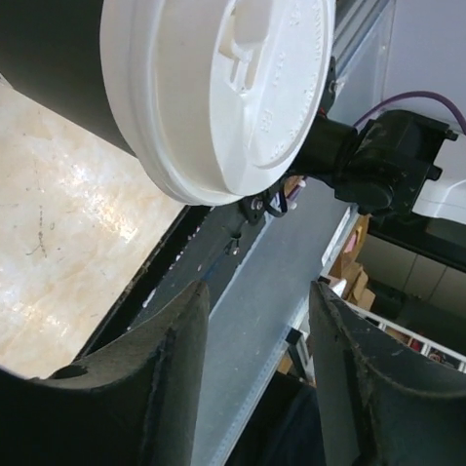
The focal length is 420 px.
What about the white sip lid, within 1 inch of the jaw tips? Answer: no
